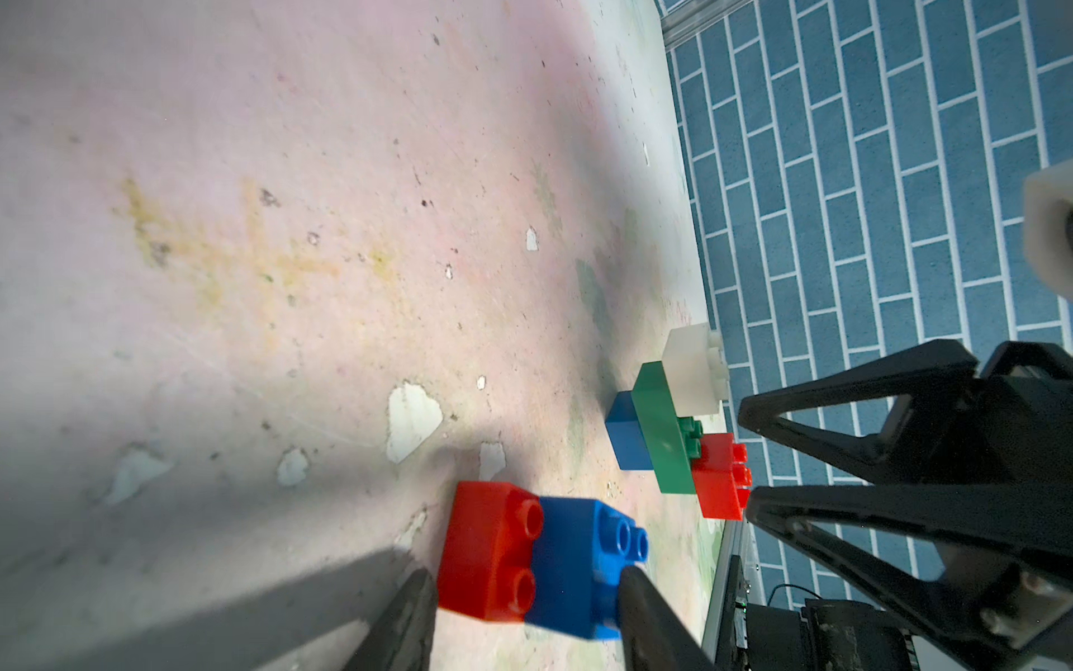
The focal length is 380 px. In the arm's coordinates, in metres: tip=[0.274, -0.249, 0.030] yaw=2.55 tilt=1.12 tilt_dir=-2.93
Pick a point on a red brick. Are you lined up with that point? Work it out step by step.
Red brick: at (493, 552)
Spot straight below the gripper: (525, 572)
Error right in the picture: about -0.010 m
Error up in the picture: about 0.006 m
Picture right, in the arm's axes = (cos(yaw), sin(yaw)) = (cos(2.55), sin(2.55)) = (-0.830, 0.558)
Picture up, in the arm's axes = (-sin(yaw), cos(yaw)) = (-0.558, -0.830)
Move = error right * picture right + error up * picture up = -0.010 * (-0.830, 0.558) + 0.006 * (-0.558, -0.830) = (0.005, -0.011) m
Goal = tip + move = (0.274, -0.249) + (0.005, -0.011) = (0.279, -0.260) m
Length of the move = sqrt(0.005^2 + (-0.011)^2) = 0.012 m
Lined up (within 0.02 m)? 0.012 < 0.02, so yes
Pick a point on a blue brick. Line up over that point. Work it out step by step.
Blue brick: at (574, 563)
Spot straight below the gripper: (525, 572)
Error right in the picture: about 0.004 m
Error up in the picture: about 0.003 m
Picture right, in the arm's axes = (cos(yaw), sin(yaw)) = (cos(2.55), sin(2.55)) = (-0.830, 0.558)
Picture up, in the arm's axes = (-sin(yaw), cos(yaw)) = (-0.558, -0.830)
Move = error right * picture right + error up * picture up = 0.004 * (-0.830, 0.558) + 0.003 * (-0.558, -0.830) = (-0.005, 0.000) m
Goal = tip + move = (0.274, -0.249) + (-0.005, 0.000) = (0.269, -0.249) m
Length of the move = sqrt((-0.005)^2 + 0.000^2) = 0.005 m
Lined up already (within 0.02 m)? 0.005 < 0.02, so yes
